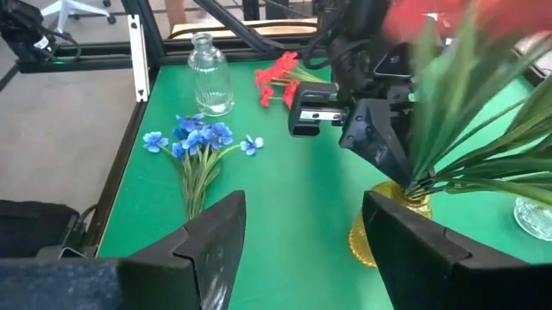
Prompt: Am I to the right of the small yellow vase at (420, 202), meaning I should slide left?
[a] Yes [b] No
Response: b

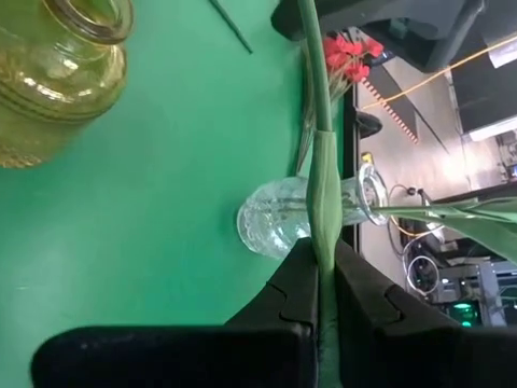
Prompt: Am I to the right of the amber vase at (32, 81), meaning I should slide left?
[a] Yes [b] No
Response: a

